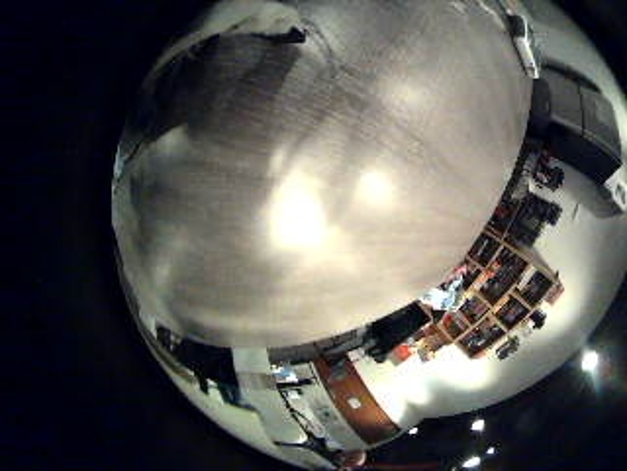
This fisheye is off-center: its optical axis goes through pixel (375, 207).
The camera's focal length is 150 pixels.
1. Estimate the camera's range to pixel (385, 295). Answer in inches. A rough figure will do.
The camera is 9 inches from pixel (385, 295).
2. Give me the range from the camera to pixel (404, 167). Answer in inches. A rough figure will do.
Roughly 5 inches.
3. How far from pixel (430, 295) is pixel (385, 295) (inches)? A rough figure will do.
Estimated: 45 inches.
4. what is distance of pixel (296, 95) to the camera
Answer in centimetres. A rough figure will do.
Maybe 6 centimetres.
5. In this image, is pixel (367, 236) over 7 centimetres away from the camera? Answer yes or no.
yes
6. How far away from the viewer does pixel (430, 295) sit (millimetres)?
About 1089 millimetres from the camera.
